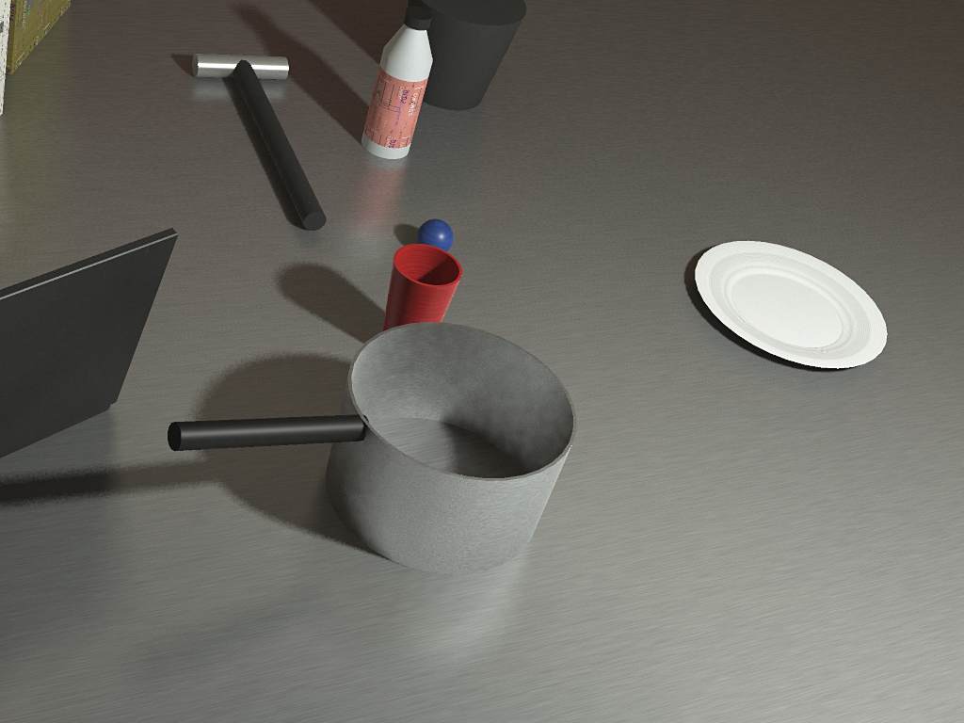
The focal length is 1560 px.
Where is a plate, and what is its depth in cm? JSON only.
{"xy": [791, 304], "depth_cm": 177.5}
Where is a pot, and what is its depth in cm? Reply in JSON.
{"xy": [441, 424], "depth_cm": 146.1}
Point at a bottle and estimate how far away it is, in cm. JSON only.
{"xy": [399, 88], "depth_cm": 174.4}
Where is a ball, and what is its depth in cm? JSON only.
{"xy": [436, 234], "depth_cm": 164.7}
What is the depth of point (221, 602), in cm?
123.4
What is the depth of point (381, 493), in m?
1.281
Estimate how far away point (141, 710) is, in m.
1.137
